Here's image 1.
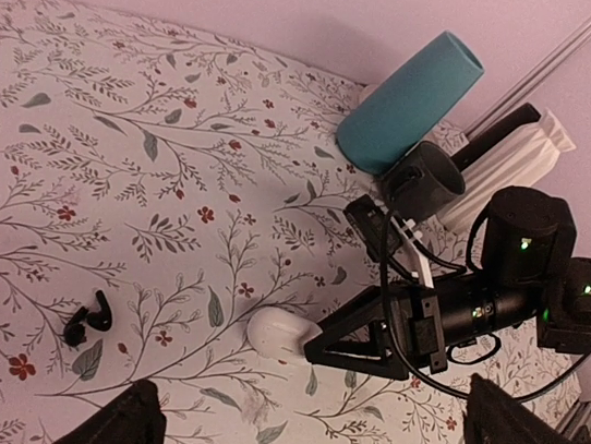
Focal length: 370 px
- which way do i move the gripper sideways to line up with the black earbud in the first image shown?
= left
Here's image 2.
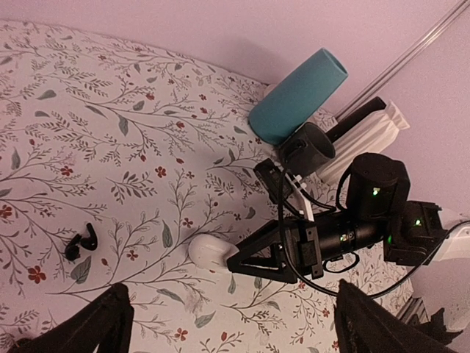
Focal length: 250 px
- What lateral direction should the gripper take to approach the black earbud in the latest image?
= left
